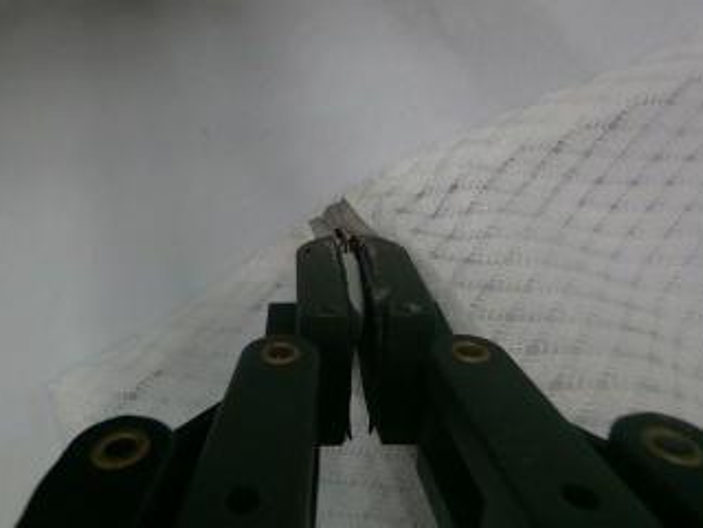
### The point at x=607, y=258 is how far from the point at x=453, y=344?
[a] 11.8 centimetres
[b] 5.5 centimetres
[b]

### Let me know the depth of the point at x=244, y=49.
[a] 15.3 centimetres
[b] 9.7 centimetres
[a]

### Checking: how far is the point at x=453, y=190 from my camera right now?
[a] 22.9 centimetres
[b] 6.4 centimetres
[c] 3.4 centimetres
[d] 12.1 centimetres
[d]

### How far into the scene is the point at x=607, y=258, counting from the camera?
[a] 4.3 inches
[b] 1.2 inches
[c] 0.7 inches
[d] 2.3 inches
[a]

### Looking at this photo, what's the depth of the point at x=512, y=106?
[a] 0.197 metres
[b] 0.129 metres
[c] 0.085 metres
[b]

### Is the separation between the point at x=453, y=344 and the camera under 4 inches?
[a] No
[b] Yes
[b]

